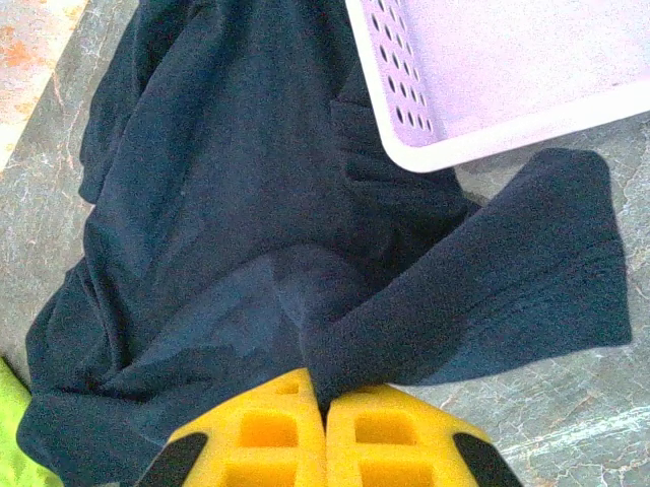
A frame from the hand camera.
Operator: What depth does the camera see the surface at (x=603, y=142) at, in inches? Tell me briefly.
Robot: 8.0in, roughly.
Operator: Let me know the depth of the surface at (x=43, y=253). Give it in inches. Tell me briefly.
Robot: The depth is 18.8in.
Operator: Which one is more in the foreground, the surface at (x=338, y=419) or the surface at (x=185, y=389)? Tell me briefly.
Robot: I'd say the surface at (x=338, y=419).
Operator: Depth to the surface at (x=57, y=470), please. Give it in inches. Tell me briefly.
Robot: The surface at (x=57, y=470) sits about 16.6in away.
Operator: The surface at (x=86, y=187) — depth, in inches? Tell me briefly.
Robot: The depth is 14.6in.
Operator: Please determine how far apart the surface at (x=185, y=389) and the surface at (x=603, y=142) are. Give it in inches. Tell me briefly.
Robot: About 14.6in.
Operator: What's the range from the camera to the surface at (x=118, y=371), in inches? Tell me briefly.
Robot: Roughly 15.6in from the viewpoint.
